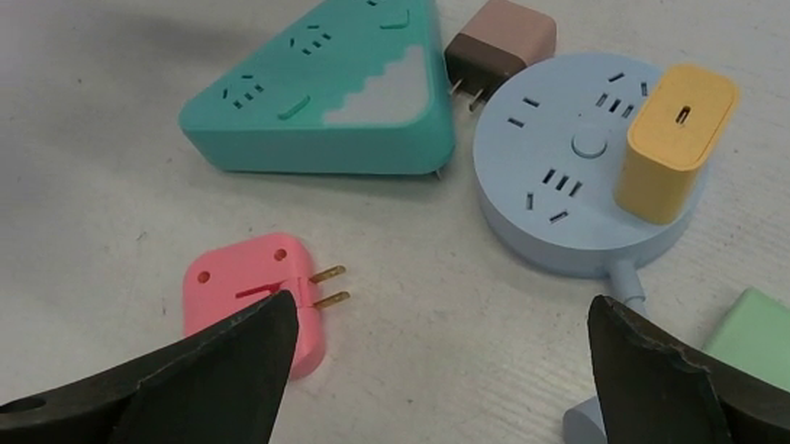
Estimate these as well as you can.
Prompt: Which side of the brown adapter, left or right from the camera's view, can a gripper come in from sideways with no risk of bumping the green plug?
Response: Left

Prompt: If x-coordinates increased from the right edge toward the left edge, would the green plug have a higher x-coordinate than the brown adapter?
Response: No

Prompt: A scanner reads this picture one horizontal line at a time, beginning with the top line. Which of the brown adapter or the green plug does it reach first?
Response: The brown adapter

